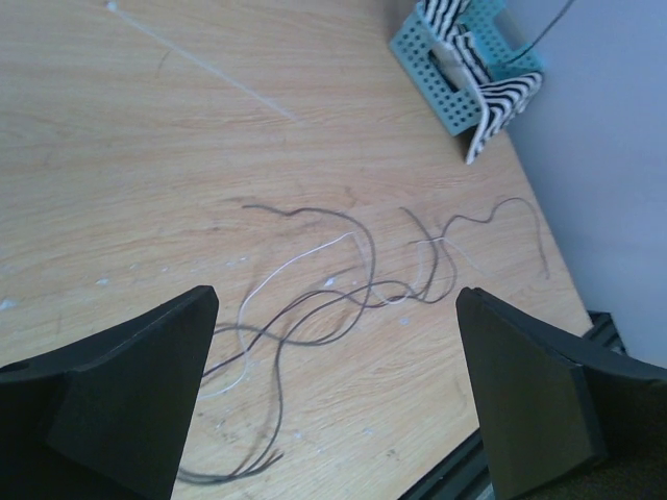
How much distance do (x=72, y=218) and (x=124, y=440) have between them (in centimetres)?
32.7

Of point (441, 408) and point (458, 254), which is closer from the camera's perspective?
point (441, 408)

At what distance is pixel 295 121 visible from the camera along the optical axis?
519 millimetres

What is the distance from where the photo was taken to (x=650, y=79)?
2.185 ft

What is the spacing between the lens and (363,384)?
457 millimetres

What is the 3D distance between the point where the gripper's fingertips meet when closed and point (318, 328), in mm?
306

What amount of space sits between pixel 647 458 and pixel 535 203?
0.806 metres

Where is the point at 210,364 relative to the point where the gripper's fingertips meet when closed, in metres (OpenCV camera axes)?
(-0.108, 0.087, 0.226)

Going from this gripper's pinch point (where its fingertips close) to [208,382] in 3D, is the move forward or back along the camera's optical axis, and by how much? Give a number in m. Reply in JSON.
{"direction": "forward", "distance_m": 0.220}

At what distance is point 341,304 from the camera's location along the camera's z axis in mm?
473

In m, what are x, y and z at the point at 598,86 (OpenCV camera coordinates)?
(0.474, -0.294, 0.723)

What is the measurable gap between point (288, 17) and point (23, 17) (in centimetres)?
31.4

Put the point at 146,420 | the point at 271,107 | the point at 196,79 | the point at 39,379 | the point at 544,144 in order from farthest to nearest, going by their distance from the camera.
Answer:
the point at 544,144 > the point at 271,107 > the point at 196,79 > the point at 146,420 > the point at 39,379

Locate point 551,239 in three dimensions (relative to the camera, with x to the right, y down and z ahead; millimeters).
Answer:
(416, -22, 774)

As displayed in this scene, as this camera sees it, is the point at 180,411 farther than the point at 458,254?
No

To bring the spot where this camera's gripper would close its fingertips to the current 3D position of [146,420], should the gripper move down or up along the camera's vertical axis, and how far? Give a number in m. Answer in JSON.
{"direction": "down", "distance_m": 0.023}

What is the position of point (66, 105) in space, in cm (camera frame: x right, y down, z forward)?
(-24.9, -13.4, 37.4)

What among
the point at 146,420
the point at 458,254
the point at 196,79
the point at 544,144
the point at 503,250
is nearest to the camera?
the point at 146,420

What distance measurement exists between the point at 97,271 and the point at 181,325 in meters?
0.280

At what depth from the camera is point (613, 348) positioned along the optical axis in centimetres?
77.4

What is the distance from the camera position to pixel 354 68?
61.2 cm

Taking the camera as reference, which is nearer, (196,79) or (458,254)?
(196,79)

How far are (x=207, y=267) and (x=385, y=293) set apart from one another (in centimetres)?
22.2

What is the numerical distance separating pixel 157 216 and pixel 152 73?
0.163 m

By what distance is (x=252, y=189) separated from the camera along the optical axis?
0.456 m

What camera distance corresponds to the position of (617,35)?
0.685 m

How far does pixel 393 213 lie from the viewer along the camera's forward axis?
0.566m
